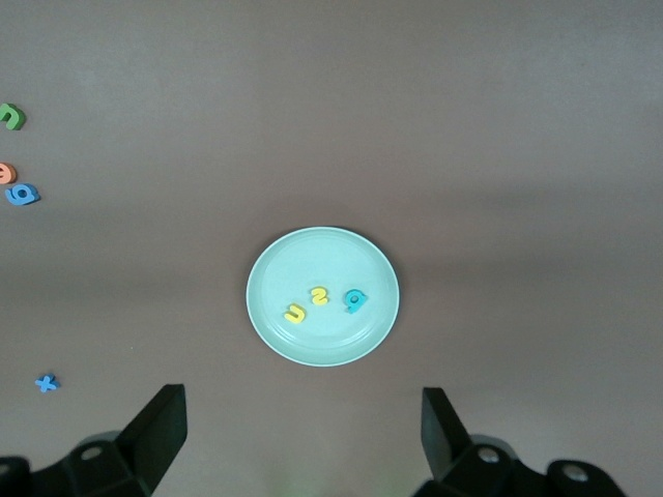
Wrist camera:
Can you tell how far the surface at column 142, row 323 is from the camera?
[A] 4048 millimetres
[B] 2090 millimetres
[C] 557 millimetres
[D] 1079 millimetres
C
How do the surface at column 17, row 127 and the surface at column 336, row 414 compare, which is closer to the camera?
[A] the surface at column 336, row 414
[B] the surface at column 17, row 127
B
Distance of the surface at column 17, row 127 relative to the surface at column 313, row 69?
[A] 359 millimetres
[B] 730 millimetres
A
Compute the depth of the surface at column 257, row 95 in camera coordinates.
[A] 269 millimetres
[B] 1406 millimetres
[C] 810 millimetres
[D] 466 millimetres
D
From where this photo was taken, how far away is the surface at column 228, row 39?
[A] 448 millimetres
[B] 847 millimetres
A
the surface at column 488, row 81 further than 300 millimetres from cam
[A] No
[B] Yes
B
